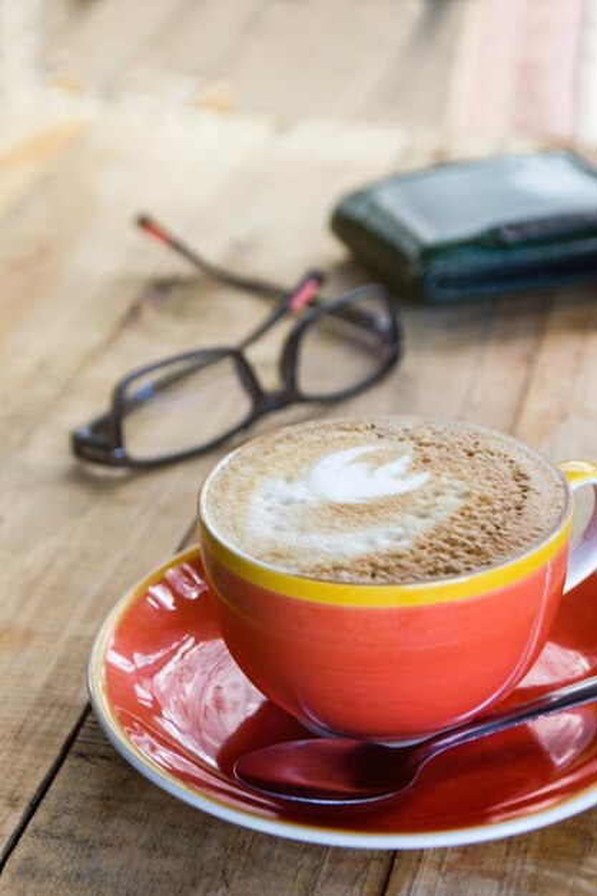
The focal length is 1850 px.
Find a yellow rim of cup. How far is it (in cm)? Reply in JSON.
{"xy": [392, 590], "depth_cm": 46.2}
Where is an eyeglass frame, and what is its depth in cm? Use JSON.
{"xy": [264, 401], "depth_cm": 69.3}
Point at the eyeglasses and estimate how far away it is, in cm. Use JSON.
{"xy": [232, 381], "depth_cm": 72.4}
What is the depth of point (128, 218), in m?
0.88
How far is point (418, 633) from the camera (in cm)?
46.7
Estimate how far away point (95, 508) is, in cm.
62.8
